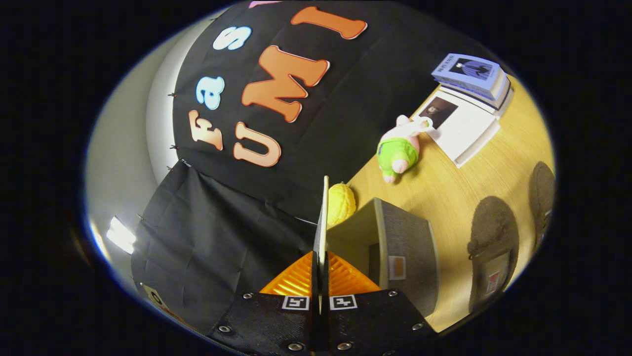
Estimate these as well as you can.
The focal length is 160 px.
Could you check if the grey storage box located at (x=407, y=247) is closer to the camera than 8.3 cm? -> no
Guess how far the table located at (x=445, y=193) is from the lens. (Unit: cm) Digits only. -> 27
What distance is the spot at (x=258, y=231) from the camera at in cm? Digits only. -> 103
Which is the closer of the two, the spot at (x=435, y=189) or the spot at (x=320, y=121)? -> spot at (x=435, y=189)
